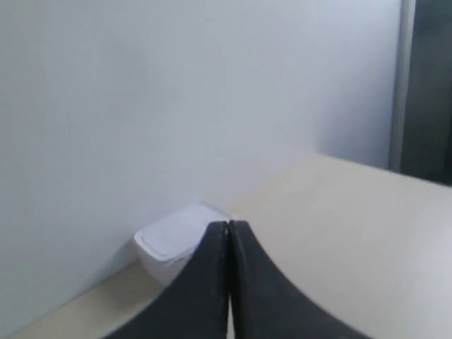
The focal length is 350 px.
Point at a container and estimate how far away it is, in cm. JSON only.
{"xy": [176, 237], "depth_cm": 67.2}
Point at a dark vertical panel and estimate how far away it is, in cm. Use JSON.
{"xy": [426, 85], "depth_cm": 168.4}
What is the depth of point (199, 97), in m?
0.72
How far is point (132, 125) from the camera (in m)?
0.63
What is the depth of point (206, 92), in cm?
72.6
